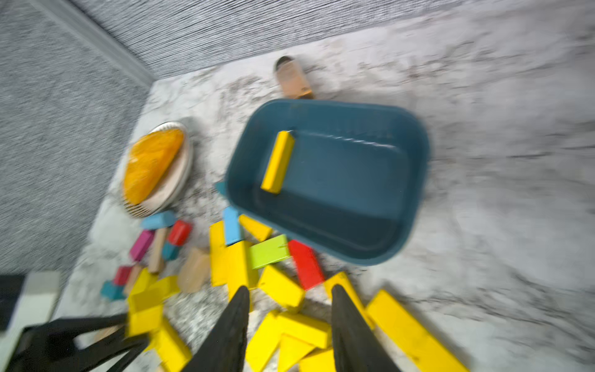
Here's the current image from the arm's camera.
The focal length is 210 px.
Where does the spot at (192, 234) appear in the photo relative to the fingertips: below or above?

Above

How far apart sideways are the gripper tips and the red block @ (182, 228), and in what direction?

Left by 19.4cm

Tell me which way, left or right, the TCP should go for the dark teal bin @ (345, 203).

Right

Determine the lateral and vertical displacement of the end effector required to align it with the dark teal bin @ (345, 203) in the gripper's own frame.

Right by 7.4cm and down by 6.4cm

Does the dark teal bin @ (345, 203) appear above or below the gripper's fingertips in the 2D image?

Above

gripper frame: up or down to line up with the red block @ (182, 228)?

Down

